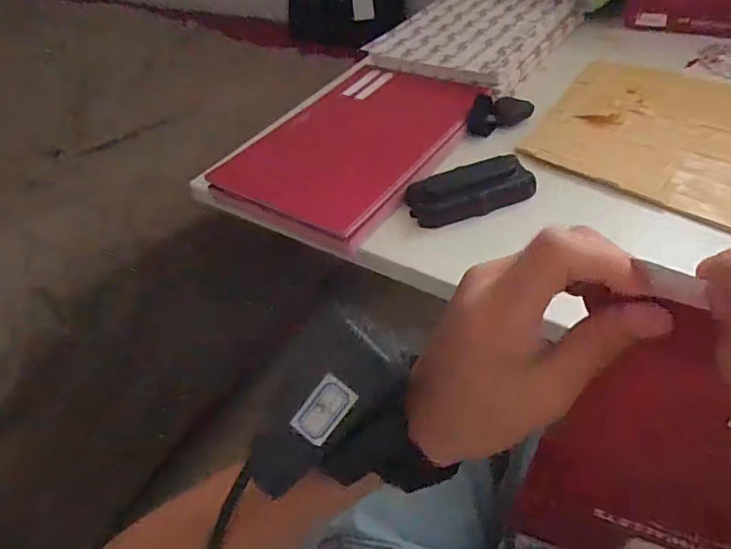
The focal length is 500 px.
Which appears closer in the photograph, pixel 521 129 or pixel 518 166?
pixel 518 166

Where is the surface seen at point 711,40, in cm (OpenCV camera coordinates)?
(42.5, -28.8, 55.3)

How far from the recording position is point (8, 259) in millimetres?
614

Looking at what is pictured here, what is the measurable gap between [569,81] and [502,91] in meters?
0.078

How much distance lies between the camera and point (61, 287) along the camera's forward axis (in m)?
0.684

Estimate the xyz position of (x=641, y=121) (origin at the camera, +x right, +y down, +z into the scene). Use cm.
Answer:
(26.4, -14.6, 44.4)

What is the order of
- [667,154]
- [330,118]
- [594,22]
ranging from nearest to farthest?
[667,154] < [330,118] < [594,22]

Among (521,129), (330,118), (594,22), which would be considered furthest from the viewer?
(594,22)

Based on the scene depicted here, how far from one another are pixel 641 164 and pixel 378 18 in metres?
0.773

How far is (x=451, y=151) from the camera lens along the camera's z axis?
0.475 metres

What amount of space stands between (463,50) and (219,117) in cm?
47.8

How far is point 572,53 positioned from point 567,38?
45 millimetres

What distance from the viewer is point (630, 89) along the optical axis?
484 millimetres

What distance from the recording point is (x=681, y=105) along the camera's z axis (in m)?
0.454

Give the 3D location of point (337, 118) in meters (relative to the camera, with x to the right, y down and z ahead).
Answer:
(-0.030, -0.174, 0.548)

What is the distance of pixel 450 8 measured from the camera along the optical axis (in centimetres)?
65.0

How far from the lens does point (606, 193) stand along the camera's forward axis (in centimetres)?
41.1

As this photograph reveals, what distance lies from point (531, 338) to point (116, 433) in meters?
0.757

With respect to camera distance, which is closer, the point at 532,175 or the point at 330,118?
the point at 532,175

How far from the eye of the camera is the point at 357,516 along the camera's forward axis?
1.235ft

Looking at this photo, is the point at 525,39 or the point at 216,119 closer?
the point at 525,39

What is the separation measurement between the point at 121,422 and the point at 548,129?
715mm

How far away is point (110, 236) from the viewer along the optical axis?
0.772 meters
